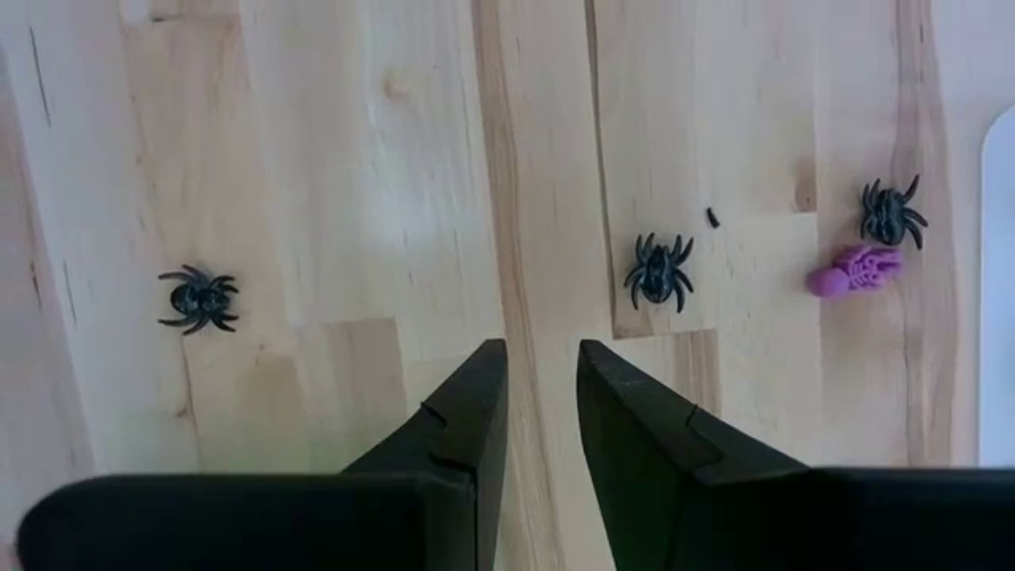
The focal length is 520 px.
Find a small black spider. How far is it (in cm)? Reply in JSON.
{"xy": [199, 298], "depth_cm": 20.3}
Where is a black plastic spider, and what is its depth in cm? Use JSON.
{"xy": [890, 219], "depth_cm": 20.3}
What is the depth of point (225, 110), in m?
0.196
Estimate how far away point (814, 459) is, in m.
0.218
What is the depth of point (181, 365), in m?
0.207
